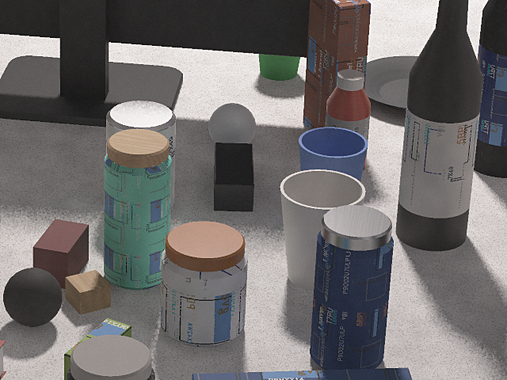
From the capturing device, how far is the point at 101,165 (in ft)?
6.921

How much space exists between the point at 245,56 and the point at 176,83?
143 mm

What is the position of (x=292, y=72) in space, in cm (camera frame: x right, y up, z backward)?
(4.9, 14.7, -233.7)

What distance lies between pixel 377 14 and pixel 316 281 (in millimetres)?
888

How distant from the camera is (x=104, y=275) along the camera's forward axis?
1895 mm

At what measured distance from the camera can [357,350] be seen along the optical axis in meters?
1.730

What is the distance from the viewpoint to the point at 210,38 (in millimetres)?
2219

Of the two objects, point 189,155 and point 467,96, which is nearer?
point 467,96

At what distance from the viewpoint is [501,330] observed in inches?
72.13

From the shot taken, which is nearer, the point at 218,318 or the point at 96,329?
the point at 96,329

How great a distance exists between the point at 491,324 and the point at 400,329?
0.093m

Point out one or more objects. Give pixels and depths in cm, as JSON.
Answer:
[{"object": "block", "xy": [88, 292], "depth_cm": 181.8}, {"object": "box", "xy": [333, 51], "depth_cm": 211.8}]

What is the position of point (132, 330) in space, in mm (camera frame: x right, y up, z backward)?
(-117, -136, -1804)

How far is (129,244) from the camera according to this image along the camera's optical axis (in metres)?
1.840

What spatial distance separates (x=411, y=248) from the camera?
1969 millimetres

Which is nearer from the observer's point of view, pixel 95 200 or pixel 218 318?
pixel 218 318

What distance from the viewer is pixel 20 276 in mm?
1779

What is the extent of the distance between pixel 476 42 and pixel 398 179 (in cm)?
42.6
